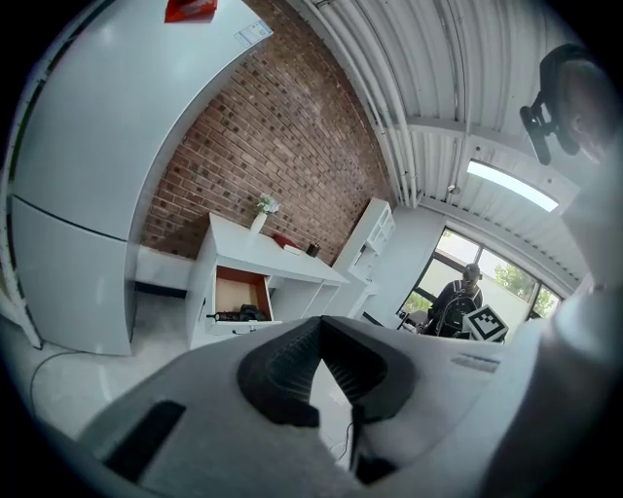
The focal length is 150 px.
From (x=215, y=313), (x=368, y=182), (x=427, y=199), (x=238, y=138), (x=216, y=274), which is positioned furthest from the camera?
(x=427, y=199)

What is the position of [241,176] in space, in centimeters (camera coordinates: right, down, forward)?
(-53.9, -52.4, 94.8)

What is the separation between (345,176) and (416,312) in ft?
8.501

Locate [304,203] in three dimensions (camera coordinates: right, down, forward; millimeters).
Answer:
(-114, -445, 1438)

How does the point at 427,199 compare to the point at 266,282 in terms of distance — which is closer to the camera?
the point at 266,282

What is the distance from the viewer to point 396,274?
8.868 feet

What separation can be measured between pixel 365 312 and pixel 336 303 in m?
1.272

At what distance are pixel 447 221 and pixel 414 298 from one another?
1.785 m

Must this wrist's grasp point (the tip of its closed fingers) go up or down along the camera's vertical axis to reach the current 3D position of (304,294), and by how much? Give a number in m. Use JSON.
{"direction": "down", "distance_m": 0.370}

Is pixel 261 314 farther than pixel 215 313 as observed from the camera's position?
Yes

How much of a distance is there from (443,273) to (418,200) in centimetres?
166.7

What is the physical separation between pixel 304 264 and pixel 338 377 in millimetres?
1050

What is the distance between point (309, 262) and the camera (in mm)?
1280

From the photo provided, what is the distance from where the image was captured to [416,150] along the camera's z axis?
5.835 ft

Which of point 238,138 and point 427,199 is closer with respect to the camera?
point 238,138

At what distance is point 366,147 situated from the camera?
1626mm

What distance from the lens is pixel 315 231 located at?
1.725 metres

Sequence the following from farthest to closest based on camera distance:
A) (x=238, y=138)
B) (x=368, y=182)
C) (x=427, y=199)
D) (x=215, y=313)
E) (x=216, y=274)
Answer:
(x=427, y=199), (x=368, y=182), (x=238, y=138), (x=216, y=274), (x=215, y=313)

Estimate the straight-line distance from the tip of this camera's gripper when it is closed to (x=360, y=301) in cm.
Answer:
208.9

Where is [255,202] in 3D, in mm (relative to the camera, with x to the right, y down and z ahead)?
(-470, -354, 1077)

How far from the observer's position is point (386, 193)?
8.254 feet

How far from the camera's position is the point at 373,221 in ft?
6.623

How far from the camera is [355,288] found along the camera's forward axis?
1895mm

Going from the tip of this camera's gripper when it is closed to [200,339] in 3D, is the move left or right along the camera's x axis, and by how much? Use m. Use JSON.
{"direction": "left", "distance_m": 0.692}

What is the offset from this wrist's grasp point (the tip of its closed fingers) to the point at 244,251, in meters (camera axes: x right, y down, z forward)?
(-0.355, -0.036, 0.570)

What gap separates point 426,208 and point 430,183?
0.597m

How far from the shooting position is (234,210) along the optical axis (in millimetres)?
1023
